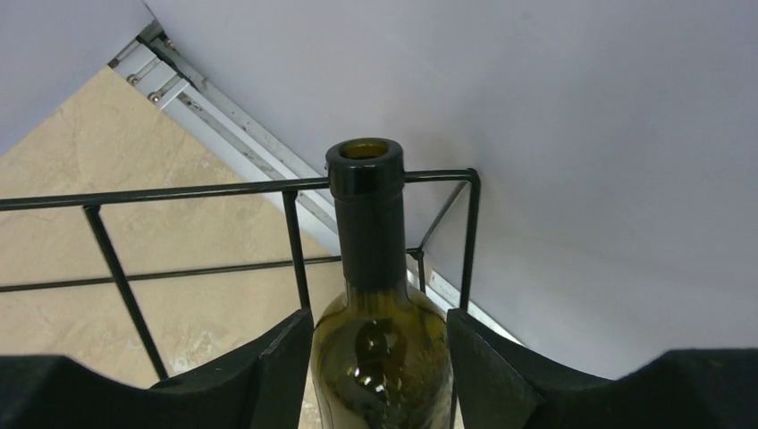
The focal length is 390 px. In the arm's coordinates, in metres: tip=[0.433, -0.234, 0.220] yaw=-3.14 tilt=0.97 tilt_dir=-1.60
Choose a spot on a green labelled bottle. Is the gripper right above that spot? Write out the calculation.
Green labelled bottle: pixel (380, 357)
Going straight down, the gripper lands at: (377, 314)
Offset right in the image ≈ 0.001 m
Offset up in the image ≈ -0.018 m
Image right, in the arm's axes = (cos(yaw), sin(yaw)) = (cos(-3.14), sin(-3.14)) = (-1.000, -0.002)
Image up, in the arm's axes = (-sin(yaw), cos(yaw)) = (0.002, -1.000)
Move = offset right × image right + offset up × image up = 0.001 × (-1.000, -0.002) + (-0.018) × (0.002, -1.000) = (-0.001, 0.018) m
New position = tip + move = (0.433, -0.234) + (-0.001, 0.018) = (0.432, -0.216) m
Distance to move = √((-0.001)² + 0.018²) = 0.018 m
Lined up (within 0.02 m)? 0.018 < 0.02, so yes
